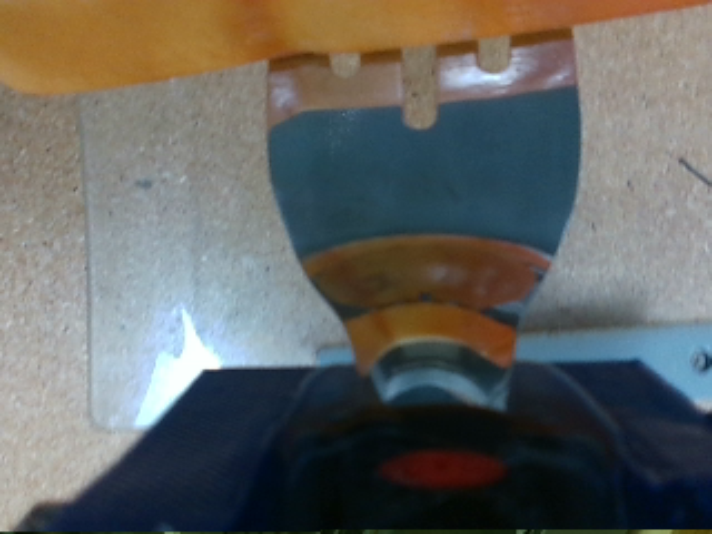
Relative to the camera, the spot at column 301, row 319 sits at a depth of 26.7 cm.
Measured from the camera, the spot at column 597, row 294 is 26.0 cm away.
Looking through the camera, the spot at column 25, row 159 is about 28.4 cm away.
